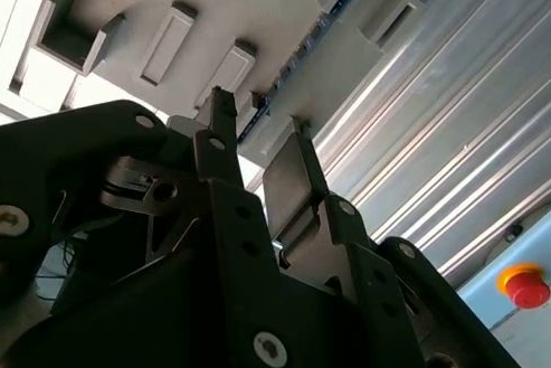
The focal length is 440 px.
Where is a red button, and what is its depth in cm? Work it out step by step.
Position in the image: (528, 290)
Endpoints: (513, 301), (542, 279)
Apparent size = sqrt((542 - 513)^2 + (301 - 279)^2) = 36 px
Actual size: about 2.8 cm
Distance from the camera = focal length * actual size / apparent size = 440 * 2.8 / 36 = 34.2 cm
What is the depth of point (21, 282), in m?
0.071
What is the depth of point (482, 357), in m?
0.097
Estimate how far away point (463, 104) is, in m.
0.320
